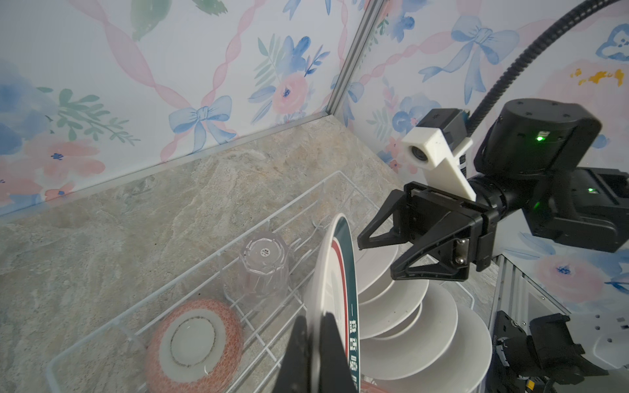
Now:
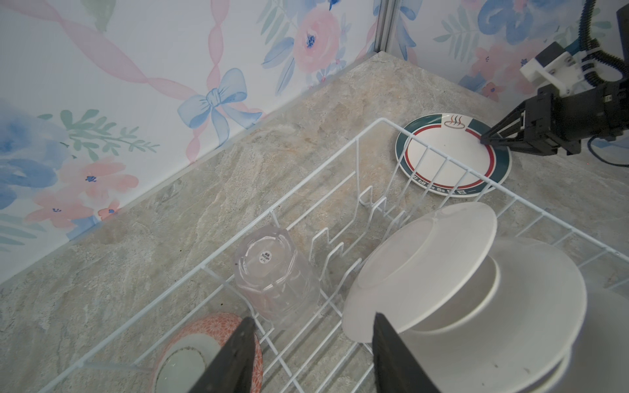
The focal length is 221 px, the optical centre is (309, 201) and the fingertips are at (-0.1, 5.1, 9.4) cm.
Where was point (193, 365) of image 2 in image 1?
[207, 329]
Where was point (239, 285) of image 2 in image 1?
[246, 268]
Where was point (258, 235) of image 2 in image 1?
[257, 237]
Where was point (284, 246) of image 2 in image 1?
[278, 247]
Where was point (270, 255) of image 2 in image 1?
[269, 251]
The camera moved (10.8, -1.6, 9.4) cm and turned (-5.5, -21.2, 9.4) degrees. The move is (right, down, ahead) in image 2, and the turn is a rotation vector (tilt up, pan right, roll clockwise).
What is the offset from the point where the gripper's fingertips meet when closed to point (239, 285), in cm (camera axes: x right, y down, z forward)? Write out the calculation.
Match in image 1: (246, 268)
Lens distortion: small
Corrected for the turn = (246, 268) rotated by (5.5, 21.2, -9.4) degrees = (339, 246)
Parallax in x = 339 - 239 = 100 px
Pixels from centre = 339 - 309 = 30 px
Depth = (focal length · move right - pixels from centre · move ahead) / parallax = (221 · 10.8 - 30 · 9.4) / 100 = (2386.8 - 282) / 100 = 2104.8 / 100 = 21.0 cm
Right of the camera ≈ -6.7 cm
Down from the camera ≈ 7.5 cm
From the fingertips = (right, down, depth) - fingertips = (-6.7, 7.5, 21.0) - (-0.1, 5.1, 9.4) = (-6.6, 2.4, 11.6) cm
Between the fingers? no
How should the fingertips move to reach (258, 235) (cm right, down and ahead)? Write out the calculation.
Match in image 1: (257, 237)
Lens distortion: small
Corrected for the turn = (257, 237) rotated by (5.5, 21.2, -9.4) degrees = (344, 216)
Parallax in x = 344 - 258 = 86 px
Pixels from centre = 344 - 309 = 35 px
Depth = (focal length · move right - pixels from centre · move ahead) / parallax = (221 · 10.8 - 35 · 9.4) / 86 = (2386.8 - 329) / 86 = 2057.8 / 86 = 23.9 cm
Right of the camera ≈ -5.5 cm
Down from the camera ≈ 3.5 cm
From the fingertips = (right, down, depth) - fingertips = (-5.5, 3.5, 23.9) - (-0.1, 5.1, 9.4) = (-5.4, -1.6, 14.5) cm
Between the fingers? no
